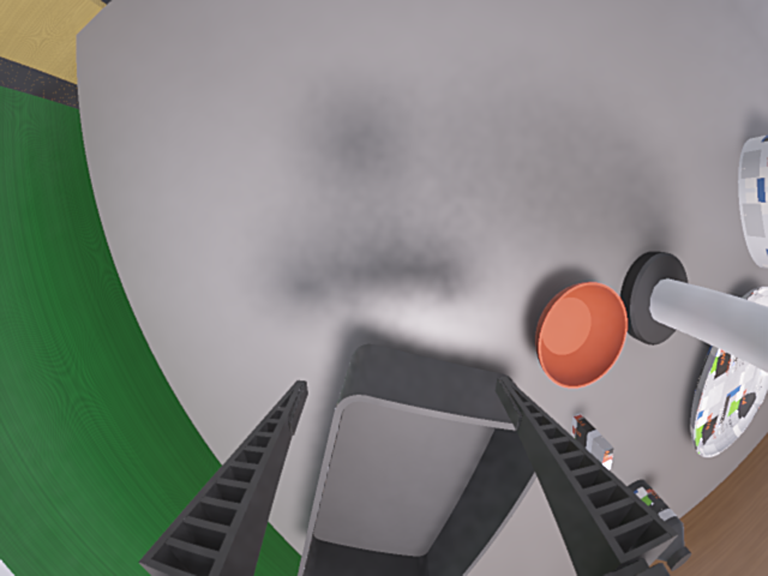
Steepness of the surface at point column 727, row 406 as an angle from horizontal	0°
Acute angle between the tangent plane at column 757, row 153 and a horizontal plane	89°
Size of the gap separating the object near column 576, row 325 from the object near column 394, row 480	2.3 centimetres
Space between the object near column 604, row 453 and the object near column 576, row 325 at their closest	5.4 centimetres
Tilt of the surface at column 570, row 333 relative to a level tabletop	0°
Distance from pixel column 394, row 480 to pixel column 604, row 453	19.5 centimetres
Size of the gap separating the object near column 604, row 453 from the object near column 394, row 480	7.7 centimetres
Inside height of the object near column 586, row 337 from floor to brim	3.2 centimetres
